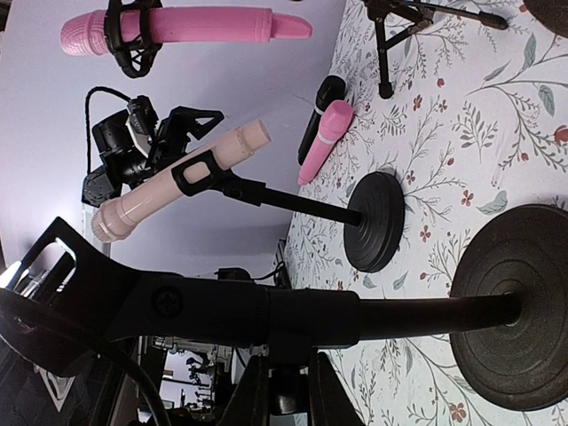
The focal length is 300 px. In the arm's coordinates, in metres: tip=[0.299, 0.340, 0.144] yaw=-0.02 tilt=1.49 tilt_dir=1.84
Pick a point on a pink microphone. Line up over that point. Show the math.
Pink microphone: pixel (338, 115)
Where the gripper would land: (509, 354)
Offset right in the picture ≈ -0.057 m
Offset up in the picture ≈ 0.373 m
Picture right, in the arm's axes = (cos(yaw), sin(yaw)) = (cos(-0.02), sin(-0.02)) = (1.000, -0.020)
Picture up, in the arm's axes = (-sin(yaw), cos(yaw)) = (0.020, 1.000)
Move = offset right * picture right + offset up * picture up = -0.057 * (1.000, -0.020) + 0.373 * (0.020, 1.000) = (-0.050, 0.374) m
Target = tip + move = (0.299, 0.340) + (-0.050, 0.374) = (0.249, 0.714) m
Length of the move = sqrt((-0.050)^2 + 0.374^2) = 0.377 m
Lined up before moving (within 0.02 m)? 0.377 >= 0.02, so no
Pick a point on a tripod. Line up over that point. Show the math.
Tripod: pixel (417, 12)
Where the gripper would land: (509, 354)
Offset right in the picture ≈ 0.120 m (measured in the arm's xy plane; from this camera angle, the point appears left of the landing spot)
Offset up in the picture ≈ 0.270 m
Picture right, in the arm's axes = (cos(yaw), sin(yaw)) = (cos(-0.02), sin(-0.02)) = (1.000, -0.020)
Picture up, in the arm's axes = (-sin(yaw), cos(yaw)) = (0.020, 1.000)
Move = offset right * picture right + offset up * picture up = 0.120 * (1.000, -0.020) + 0.270 * (0.020, 1.000) = (0.125, 0.268) m
Target = tip + move = (0.299, 0.340) + (0.125, 0.268) = (0.424, 0.608) m
Length of the move = sqrt(0.125^2 + 0.268^2) = 0.296 m
Lined up before moving (within 0.02 m)? 0.296 >= 0.02, so no
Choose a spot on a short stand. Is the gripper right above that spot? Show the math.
Short stand: pixel (374, 216)
Where the gripper would land: (509, 354)
Offset right in the picture ≈ -0.080 m
Offset up in the picture ≈ 0.185 m
Picture right, in the arm's axes = (cos(yaw), sin(yaw)) = (cos(-0.02), sin(-0.02)) = (1.000, -0.020)
Picture up, in the arm's axes = (-sin(yaw), cos(yaw)) = (0.020, 1.000)
Move = offset right * picture right + offset up * picture up = -0.080 * (1.000, -0.020) + 0.185 * (0.020, 1.000) = (-0.076, 0.187) m
Target = tip + move = (0.299, 0.340) + (-0.076, 0.187) = (0.223, 0.527) m
Length of the move = sqrt((-0.076)^2 + 0.187^2) = 0.202 m
Lined up (within 0.02 m)? 0.202 >= 0.02, so no
